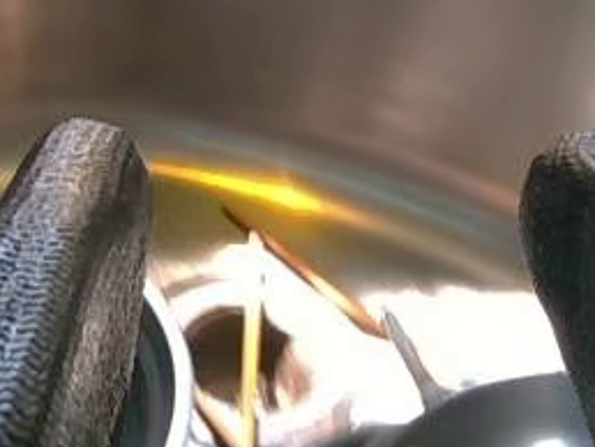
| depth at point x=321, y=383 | 441 millimeters. |
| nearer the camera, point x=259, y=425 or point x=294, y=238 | Point x=259, y=425. |
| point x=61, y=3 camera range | 466 millimeters. |
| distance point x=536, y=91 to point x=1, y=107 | 272 millimeters. |
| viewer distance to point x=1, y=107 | 475 millimeters. |
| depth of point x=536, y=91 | 458 millimeters. |
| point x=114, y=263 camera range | 79 millimeters. |
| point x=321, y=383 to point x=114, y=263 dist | 370 millimeters. |
